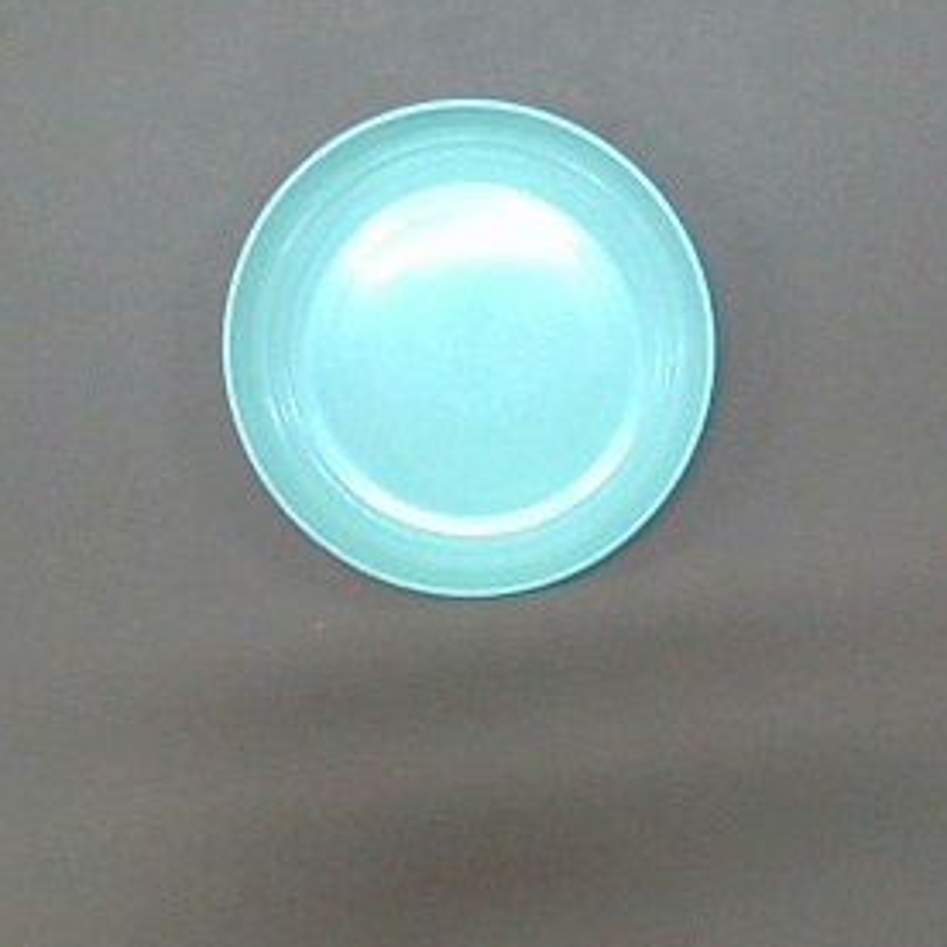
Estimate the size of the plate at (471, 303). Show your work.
Real size ≈ 19.7 cm
Edge pixels: (468, 101), (468, 595)
Size in the image = 595 - 101 = 494 px
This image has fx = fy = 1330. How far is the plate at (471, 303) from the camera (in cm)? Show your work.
Depth = focal length * real size / size in the image = 1330 * 19.7 / 494 = 53.0 cm
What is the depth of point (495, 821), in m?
0.59
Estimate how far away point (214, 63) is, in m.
0.54
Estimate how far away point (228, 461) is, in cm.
56.7
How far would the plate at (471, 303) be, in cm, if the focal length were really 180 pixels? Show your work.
Depth = focal length * real size / size in the image = 180 * 19.7 / 494 = 7.2 cm
